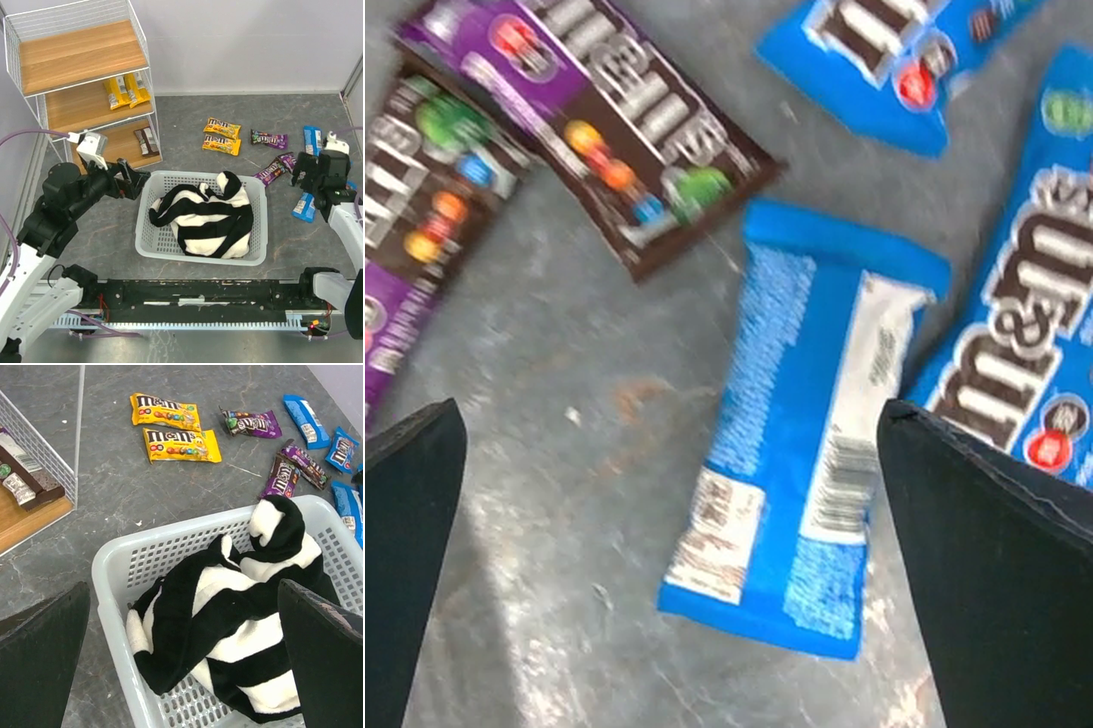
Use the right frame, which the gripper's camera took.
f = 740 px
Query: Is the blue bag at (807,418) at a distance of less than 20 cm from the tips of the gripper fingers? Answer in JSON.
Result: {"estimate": true}
